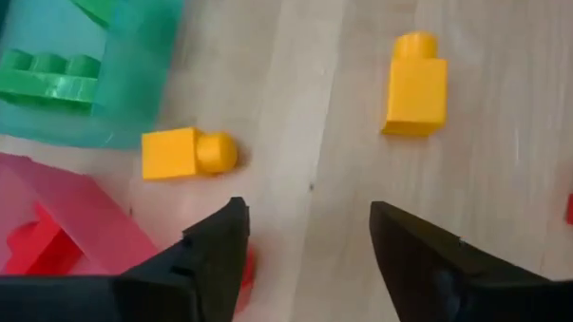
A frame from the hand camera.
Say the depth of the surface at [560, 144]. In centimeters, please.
Somewhere near 18.4 centimeters.
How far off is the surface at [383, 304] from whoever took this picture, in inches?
It's 7.5 inches away.
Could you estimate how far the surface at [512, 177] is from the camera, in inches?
It's about 7.3 inches away.
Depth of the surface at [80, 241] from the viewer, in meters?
Somewhere near 0.161 meters.
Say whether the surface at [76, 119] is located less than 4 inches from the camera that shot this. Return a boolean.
false
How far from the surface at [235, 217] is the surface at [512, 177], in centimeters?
Looks like 18.2 centimeters.
